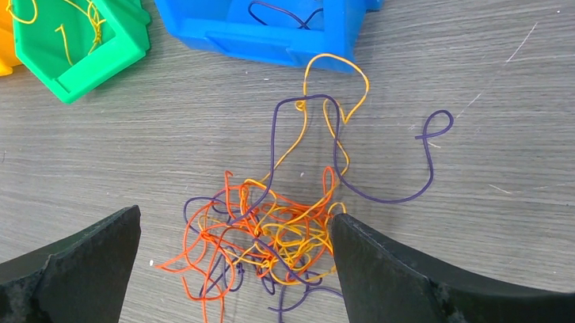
end effector advance needed to reach the blue bin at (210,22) (centimeters):
17.9
left or right from the jaws to the blue bin:
left
